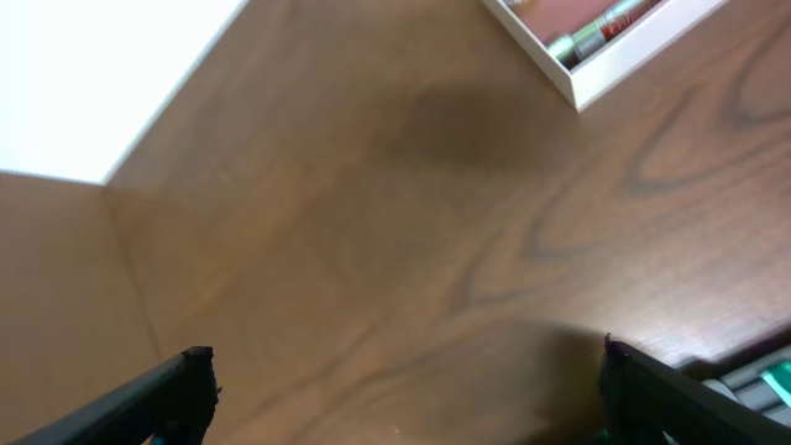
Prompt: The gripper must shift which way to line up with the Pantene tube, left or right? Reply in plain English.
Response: Going by the photo, right.

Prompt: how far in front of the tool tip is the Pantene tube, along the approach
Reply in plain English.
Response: Close to 0.351 meters.

